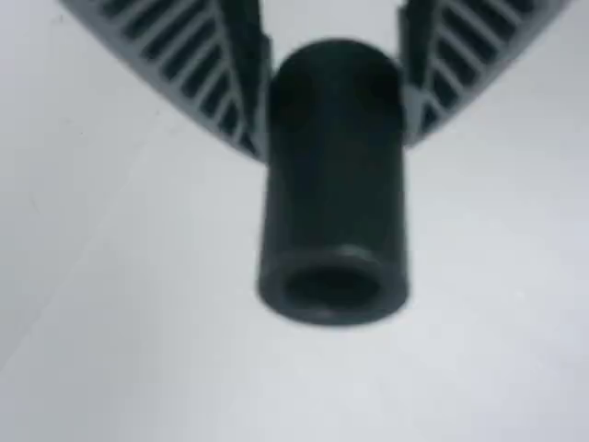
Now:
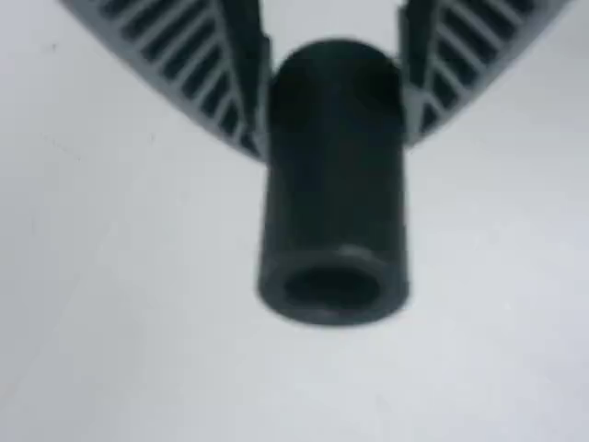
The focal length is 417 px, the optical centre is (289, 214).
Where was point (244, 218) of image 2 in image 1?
[243, 224]
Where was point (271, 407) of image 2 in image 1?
[266, 416]
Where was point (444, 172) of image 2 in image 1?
[449, 181]
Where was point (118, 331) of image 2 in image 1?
[111, 337]
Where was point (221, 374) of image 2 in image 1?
[216, 382]
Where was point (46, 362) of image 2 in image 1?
[37, 366]
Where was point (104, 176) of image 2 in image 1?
[99, 177]
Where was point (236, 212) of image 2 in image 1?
[235, 217]
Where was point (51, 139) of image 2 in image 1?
[45, 137]
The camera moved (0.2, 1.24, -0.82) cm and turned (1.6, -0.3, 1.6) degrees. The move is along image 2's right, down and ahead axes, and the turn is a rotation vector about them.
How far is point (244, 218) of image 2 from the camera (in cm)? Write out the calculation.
Same point in image 1: (243, 224)
Lens distortion: small
Corrected for the turn = (243, 224) rotated by (-1.6, 0.3, -1.6) degrees = (246, 237)
Disparity in y = 237 - 218 = 19 px
Pixels from centre = 237 - 214 = 23 px
Depth = (focal length × move down - pixels from centre × move ahead) / disparity = (417 × 1.24 - 23 × (-0.82)) / 19 = (517.08 - (-18.86)) / 19 = 535.94 / 19 = 28.2 cm
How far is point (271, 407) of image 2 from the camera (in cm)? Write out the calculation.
Same point in image 1: (266, 416)
Lens distortion: small
Corrected for the turn = (266, 416) rotated by (-1.6, 0.3, -1.6) degrees = (274, 431)
Disparity in y = 431 - 407 = 24 px
Pixels from centre = 431 - 214 = 217 px
Depth = (focal length × move down - pixels from centre × move ahead) / disparity = (417 × 1.24 - 217 × (-0.82)) / 24 = (517.08 - (-177.94)) / 24 = 695.02 / 24 = 29.0 cm
